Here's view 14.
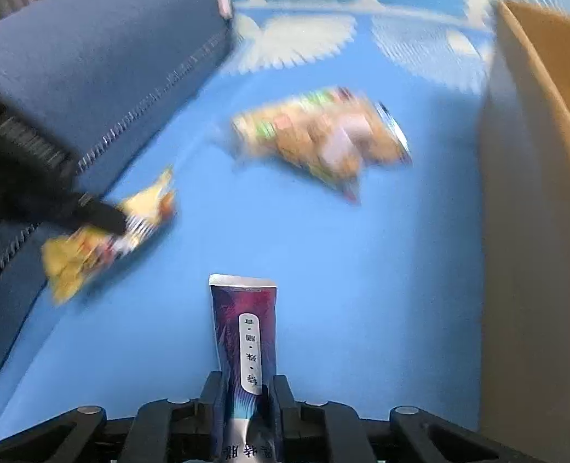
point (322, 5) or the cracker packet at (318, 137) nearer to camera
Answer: The cracker packet at (318, 137)
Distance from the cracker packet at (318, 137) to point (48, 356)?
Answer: 237 millimetres
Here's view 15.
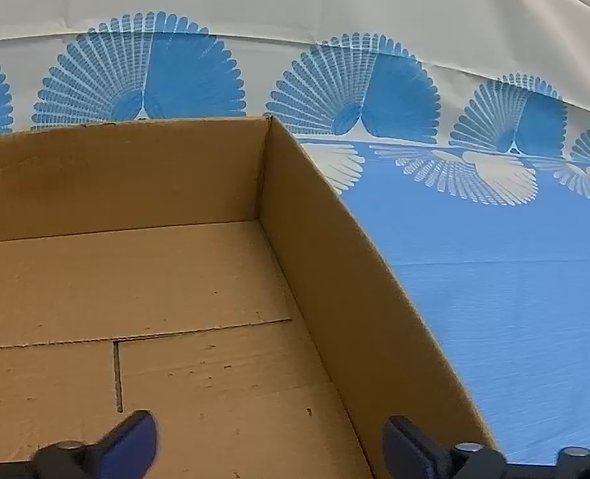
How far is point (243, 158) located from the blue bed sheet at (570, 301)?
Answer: 358 millimetres
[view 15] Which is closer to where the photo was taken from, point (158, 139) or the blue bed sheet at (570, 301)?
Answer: Point (158, 139)
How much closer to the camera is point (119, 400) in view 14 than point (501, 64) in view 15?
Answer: 505 millimetres
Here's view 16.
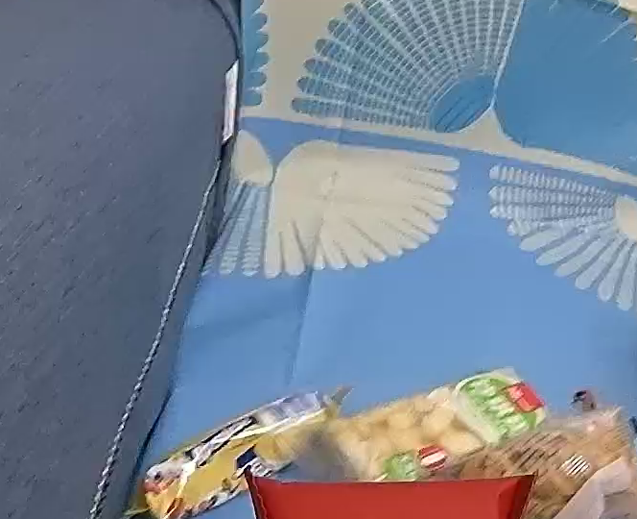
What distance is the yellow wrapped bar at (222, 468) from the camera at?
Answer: 283 millimetres
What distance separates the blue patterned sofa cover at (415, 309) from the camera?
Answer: 411 millimetres
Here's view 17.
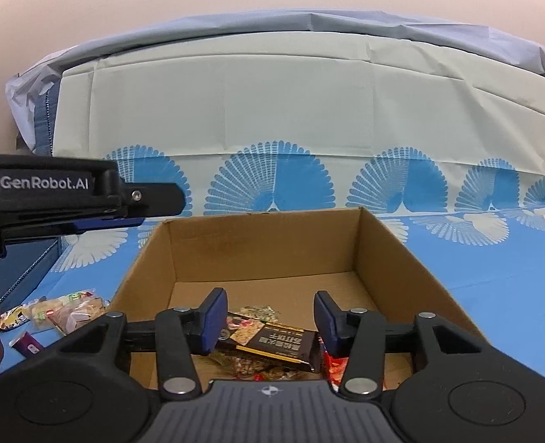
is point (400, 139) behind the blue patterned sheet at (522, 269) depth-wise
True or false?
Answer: True
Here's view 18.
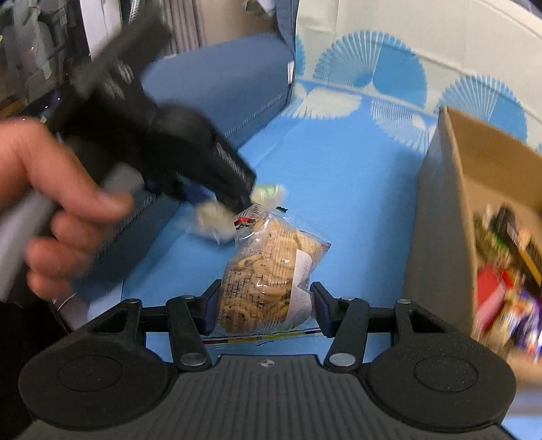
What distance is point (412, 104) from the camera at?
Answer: 445 millimetres
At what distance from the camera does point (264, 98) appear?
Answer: 422 millimetres
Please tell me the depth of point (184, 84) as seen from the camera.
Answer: 268 millimetres
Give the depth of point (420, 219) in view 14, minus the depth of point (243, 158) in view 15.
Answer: -126 millimetres
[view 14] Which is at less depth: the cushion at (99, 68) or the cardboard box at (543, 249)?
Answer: The cardboard box
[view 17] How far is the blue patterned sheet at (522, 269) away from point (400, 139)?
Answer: 385 millimetres
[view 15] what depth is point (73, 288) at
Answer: 344 millimetres
